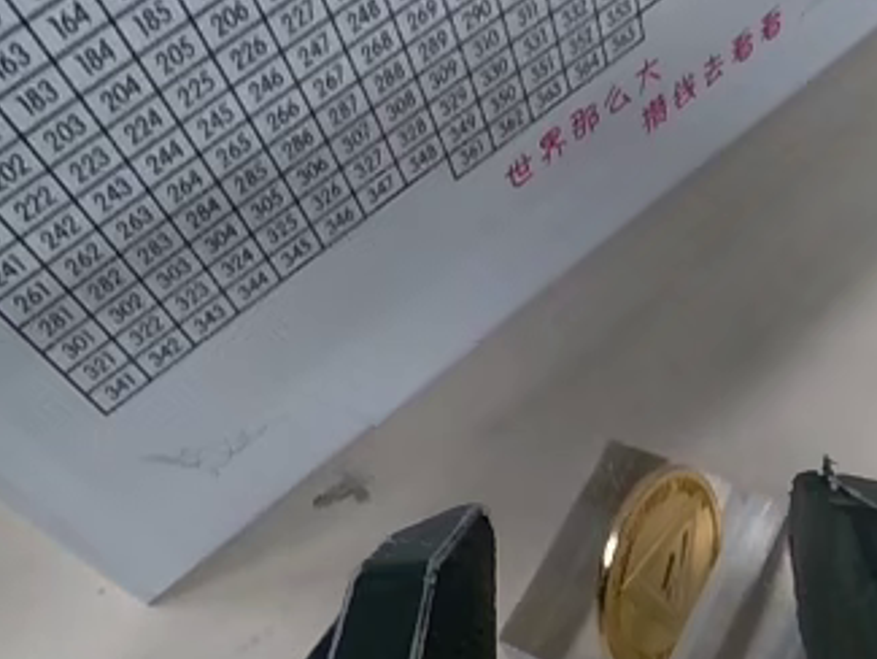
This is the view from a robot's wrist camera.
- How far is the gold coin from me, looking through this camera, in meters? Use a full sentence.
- From where the picture was taken, the gold coin is about 0.112 m away.
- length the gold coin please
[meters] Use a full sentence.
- Measured along its longest side, the gold coin is about 0.022 m.
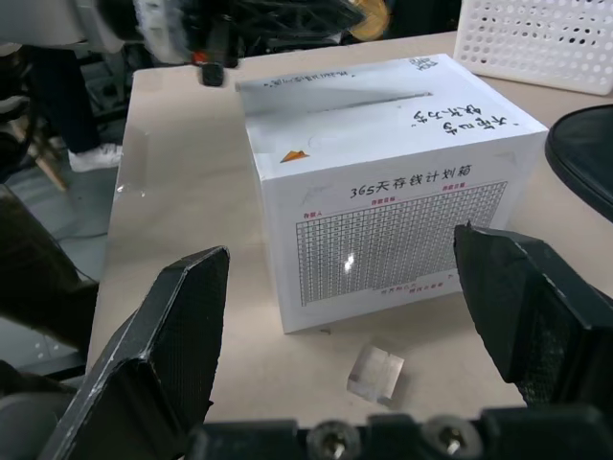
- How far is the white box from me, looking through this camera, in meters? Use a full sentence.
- From where the picture was taken, the white box is about 0.202 m away.
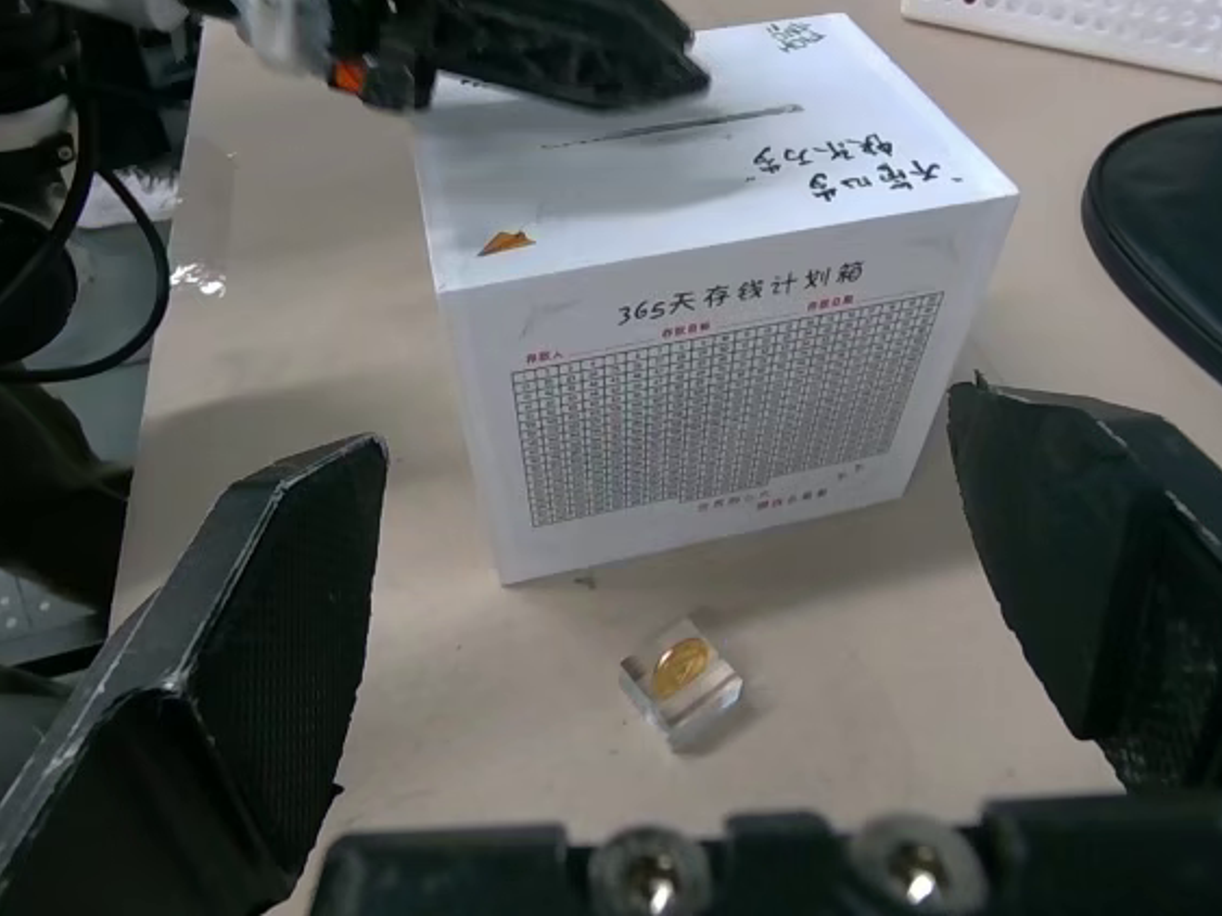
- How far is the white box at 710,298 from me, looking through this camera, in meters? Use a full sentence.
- From where the picture was taken, the white box at 710,298 is about 0.240 m away.
